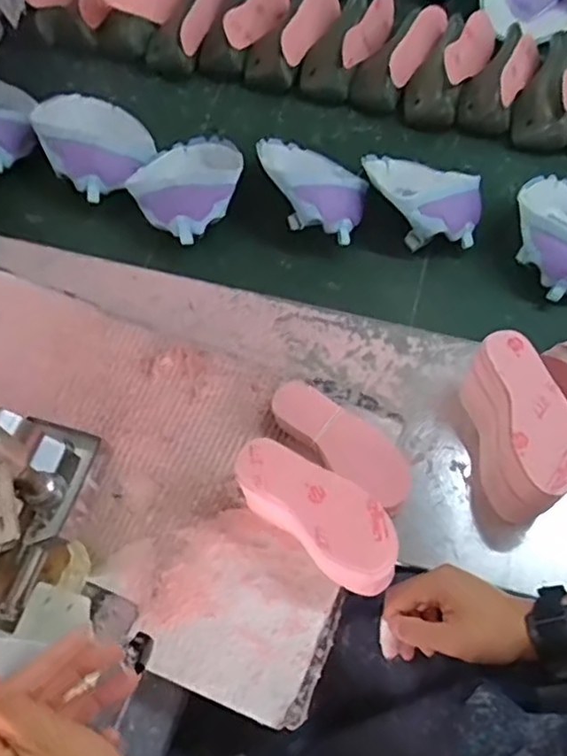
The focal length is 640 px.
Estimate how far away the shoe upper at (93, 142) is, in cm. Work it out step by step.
Opposite edges: (39, 103), (124, 188)
Actual size: about 14.1 cm
Apparent size = sqrt((124 - 39)^2 + (188 - 103)^2) = 120 px
Distance from the camera = focal length * actual size / apparent size = 640 * 14.1 / 120 = 75.2 cm
